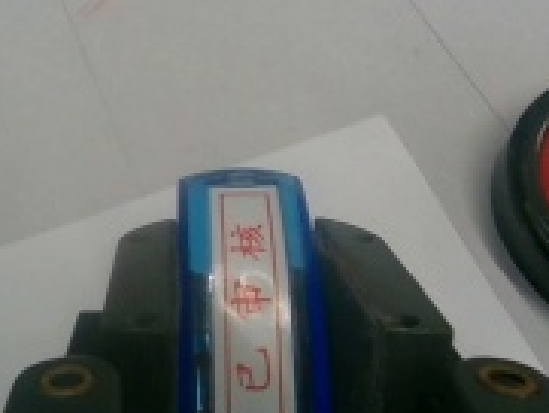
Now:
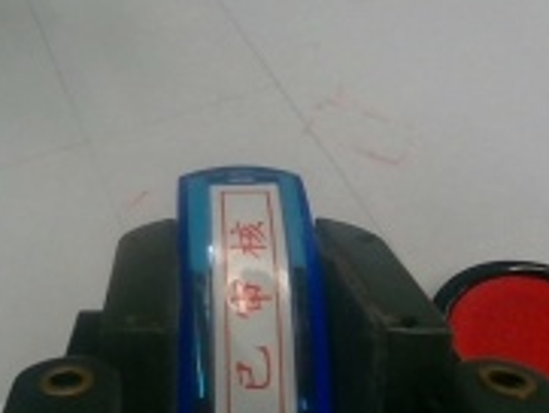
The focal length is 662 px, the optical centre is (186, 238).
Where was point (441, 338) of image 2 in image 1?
on the gripper
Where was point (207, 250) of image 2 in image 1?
moved
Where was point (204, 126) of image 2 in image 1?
out of view
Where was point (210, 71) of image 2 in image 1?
out of view
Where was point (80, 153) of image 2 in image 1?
out of view
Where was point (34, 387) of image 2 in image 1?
on the gripper
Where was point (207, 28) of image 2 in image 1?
out of view
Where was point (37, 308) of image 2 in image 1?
out of view
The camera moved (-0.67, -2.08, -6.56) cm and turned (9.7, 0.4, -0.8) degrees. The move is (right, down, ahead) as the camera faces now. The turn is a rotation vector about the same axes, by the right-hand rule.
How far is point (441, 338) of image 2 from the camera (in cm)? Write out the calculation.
Match in image 1: it moves with the camera, so can't triangulate
Depth by eye ≈ 7.3 cm
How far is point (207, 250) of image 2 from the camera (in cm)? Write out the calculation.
Match in image 1: it moved, so can't triangulate
Depth by eye ≈ 8.9 cm
